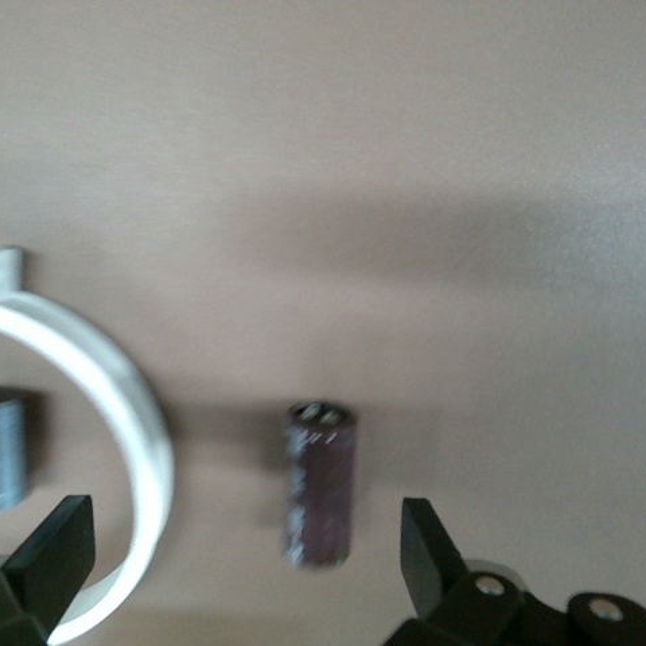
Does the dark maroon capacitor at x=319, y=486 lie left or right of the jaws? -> Right.
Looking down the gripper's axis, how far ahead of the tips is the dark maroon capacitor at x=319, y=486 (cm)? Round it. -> It's 4cm.
